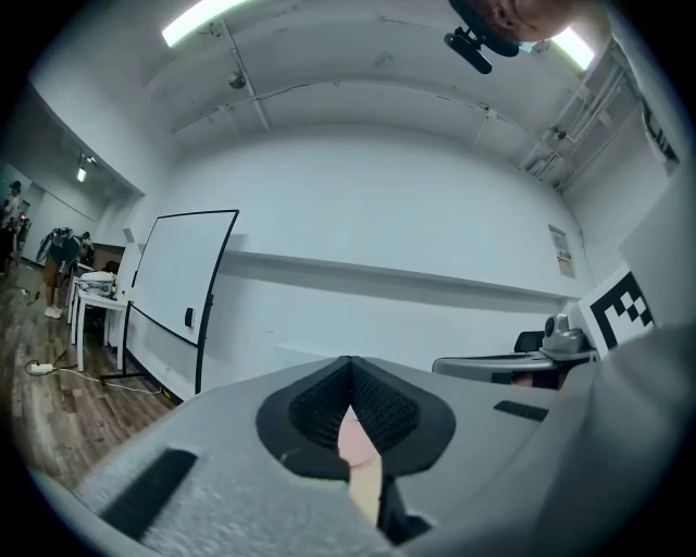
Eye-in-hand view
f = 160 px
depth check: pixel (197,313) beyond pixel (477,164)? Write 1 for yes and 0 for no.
0
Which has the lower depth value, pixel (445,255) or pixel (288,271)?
pixel (445,255)
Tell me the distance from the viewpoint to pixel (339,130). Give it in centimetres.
139 cm
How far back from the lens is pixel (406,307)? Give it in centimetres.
105 cm
